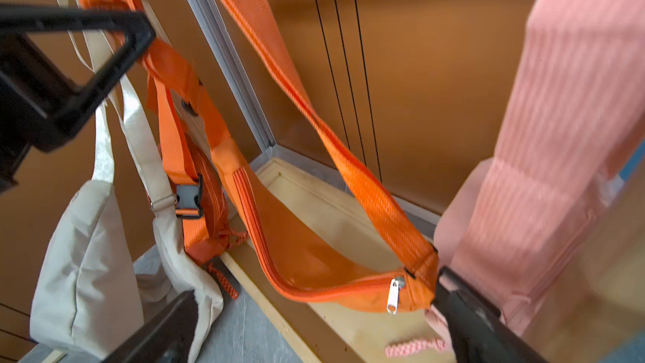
**my fingertips and the black buckle near x=188, y=192: how far apart? Tell me briefly.**
The black buckle near x=188, y=192 sits 35.5 cm from the gripper's fingertips.

